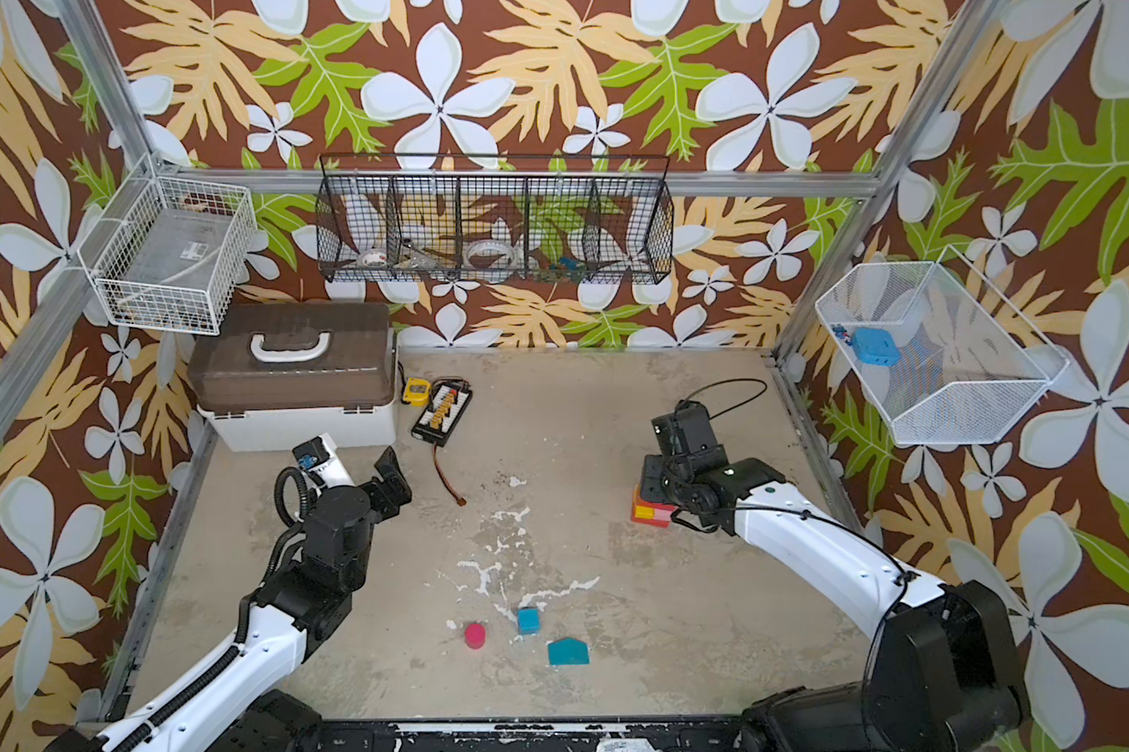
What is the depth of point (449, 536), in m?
0.96
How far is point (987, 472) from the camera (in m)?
0.76
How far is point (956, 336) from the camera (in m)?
0.82
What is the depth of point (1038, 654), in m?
0.69
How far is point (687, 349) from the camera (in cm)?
126.8
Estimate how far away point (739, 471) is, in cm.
63.1
